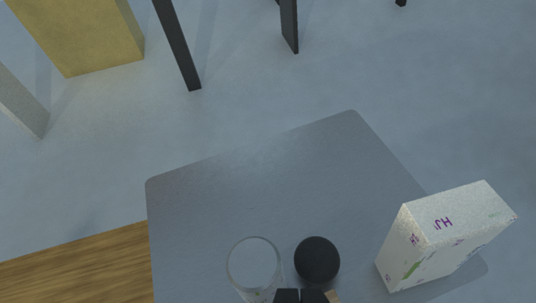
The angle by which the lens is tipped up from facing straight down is 40°.
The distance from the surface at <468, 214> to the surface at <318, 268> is 19.0 cm.
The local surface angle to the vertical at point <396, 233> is 0°.
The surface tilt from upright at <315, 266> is 55°.
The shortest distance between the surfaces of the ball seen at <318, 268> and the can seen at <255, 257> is 1.8 cm.
